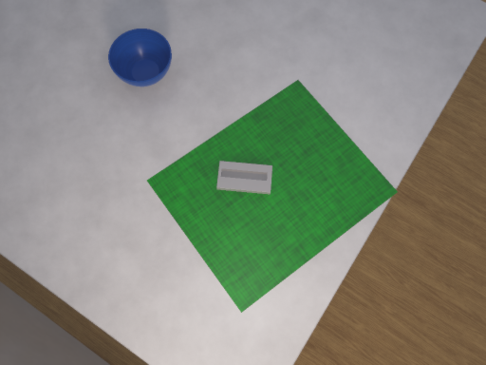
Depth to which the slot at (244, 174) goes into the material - 9 millimeters
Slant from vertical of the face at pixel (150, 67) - 89°
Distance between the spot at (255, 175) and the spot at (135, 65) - 308 millimeters
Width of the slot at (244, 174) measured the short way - 15 millimeters
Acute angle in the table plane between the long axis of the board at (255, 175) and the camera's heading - 87°
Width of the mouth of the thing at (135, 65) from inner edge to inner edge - 104 millimeters
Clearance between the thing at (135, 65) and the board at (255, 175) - 177 millimeters
